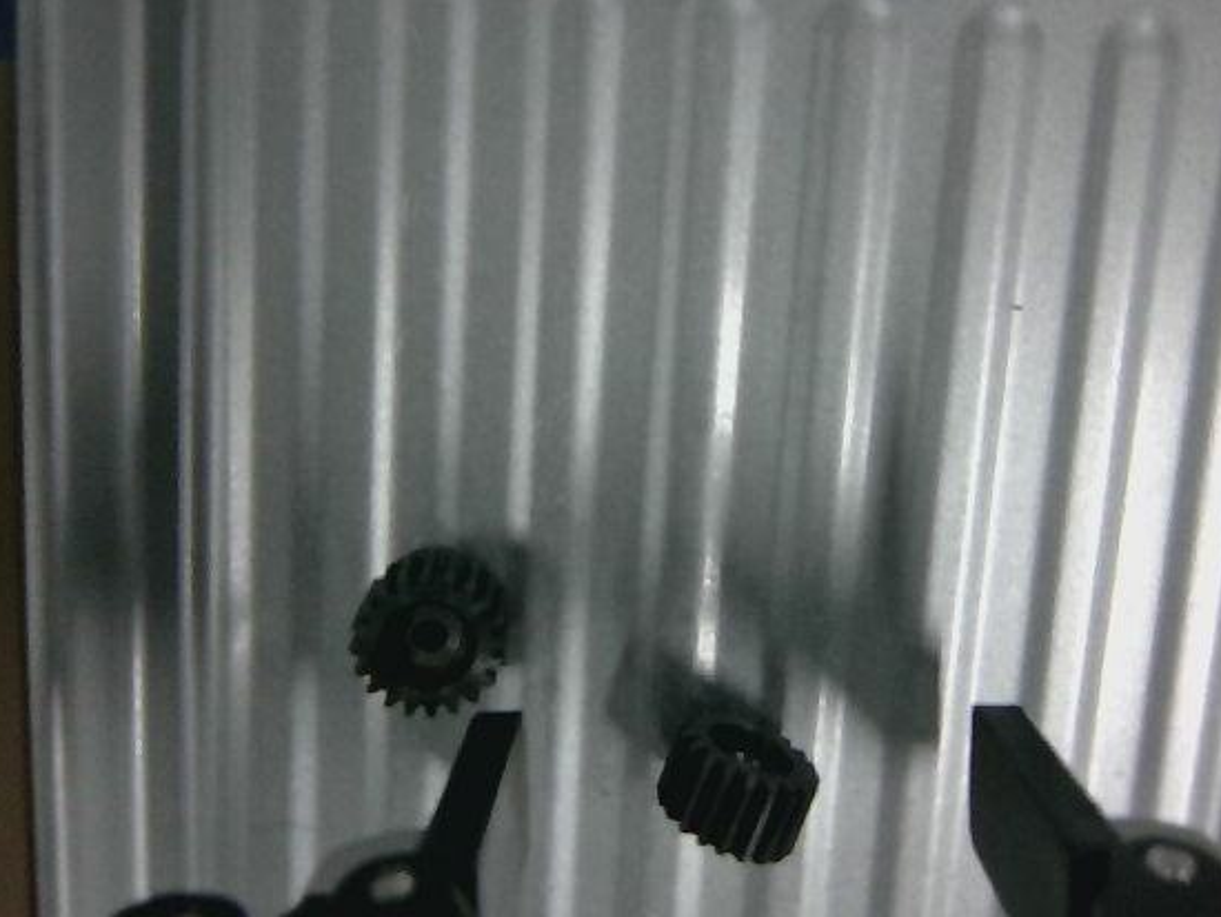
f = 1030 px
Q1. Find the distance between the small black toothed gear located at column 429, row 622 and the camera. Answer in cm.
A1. around 14.7 cm

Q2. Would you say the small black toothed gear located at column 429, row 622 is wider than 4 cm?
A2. nope

